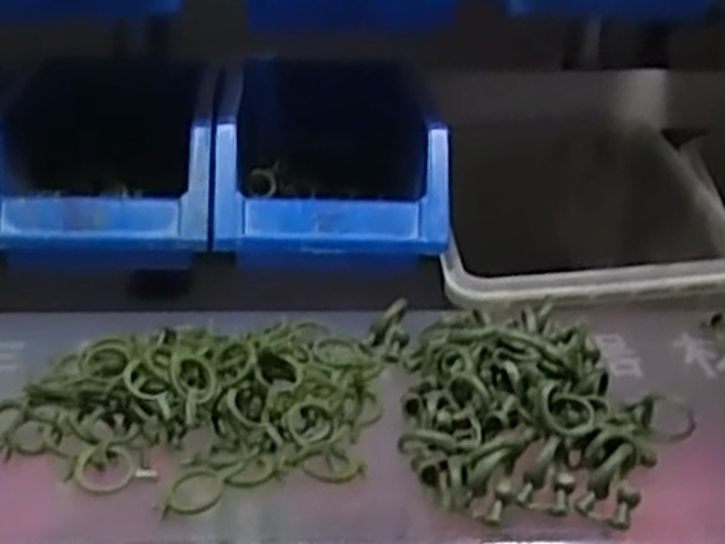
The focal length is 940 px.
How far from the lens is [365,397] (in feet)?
1.331

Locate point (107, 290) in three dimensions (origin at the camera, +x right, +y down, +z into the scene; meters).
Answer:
(-0.193, 0.014, 0.706)

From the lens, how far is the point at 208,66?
1.919ft

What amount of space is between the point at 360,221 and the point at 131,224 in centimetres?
11.8

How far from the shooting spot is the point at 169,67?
0.582 meters

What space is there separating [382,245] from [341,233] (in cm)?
2.2

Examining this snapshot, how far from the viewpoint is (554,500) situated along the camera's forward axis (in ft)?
1.162

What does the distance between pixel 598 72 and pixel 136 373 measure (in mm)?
400

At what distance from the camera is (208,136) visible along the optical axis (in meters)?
0.490

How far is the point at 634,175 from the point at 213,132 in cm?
28.4

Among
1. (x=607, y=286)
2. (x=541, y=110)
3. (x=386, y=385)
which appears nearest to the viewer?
(x=386, y=385)

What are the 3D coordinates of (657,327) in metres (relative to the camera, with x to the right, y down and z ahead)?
(0.146, 0.028, 0.475)

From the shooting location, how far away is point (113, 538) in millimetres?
340

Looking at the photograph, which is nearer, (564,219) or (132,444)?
(132,444)

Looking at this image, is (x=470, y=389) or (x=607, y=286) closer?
(x=470, y=389)

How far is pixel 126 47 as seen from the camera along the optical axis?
2.020 feet

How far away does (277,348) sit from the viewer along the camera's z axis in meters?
0.387

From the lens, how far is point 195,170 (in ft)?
1.588

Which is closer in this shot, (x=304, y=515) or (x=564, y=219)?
(x=304, y=515)

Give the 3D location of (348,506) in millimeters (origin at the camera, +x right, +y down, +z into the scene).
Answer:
(-5, 89, 358)

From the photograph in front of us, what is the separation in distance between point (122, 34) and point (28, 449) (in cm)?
33.8

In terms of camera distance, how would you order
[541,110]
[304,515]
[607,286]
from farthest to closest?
[541,110], [607,286], [304,515]

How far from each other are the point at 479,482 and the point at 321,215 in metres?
0.181
